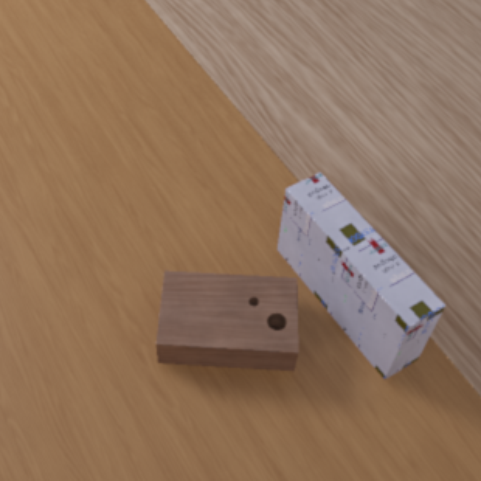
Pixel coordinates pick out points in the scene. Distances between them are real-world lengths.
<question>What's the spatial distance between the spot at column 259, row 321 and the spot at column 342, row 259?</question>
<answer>11.7 centimetres</answer>
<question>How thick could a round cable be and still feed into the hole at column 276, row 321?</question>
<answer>2.3 centimetres</answer>
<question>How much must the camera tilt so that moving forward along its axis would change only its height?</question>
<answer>36 deg</answer>
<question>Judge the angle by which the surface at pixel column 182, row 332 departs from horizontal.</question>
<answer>0 deg</answer>
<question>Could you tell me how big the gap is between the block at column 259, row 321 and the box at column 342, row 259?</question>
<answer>2.5 centimetres</answer>
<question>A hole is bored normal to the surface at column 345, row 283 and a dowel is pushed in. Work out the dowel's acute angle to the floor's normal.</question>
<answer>90 deg</answer>
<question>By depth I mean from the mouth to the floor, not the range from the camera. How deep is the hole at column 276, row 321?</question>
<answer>2.9 centimetres</answer>
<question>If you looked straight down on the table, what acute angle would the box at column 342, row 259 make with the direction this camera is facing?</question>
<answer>36 deg</answer>
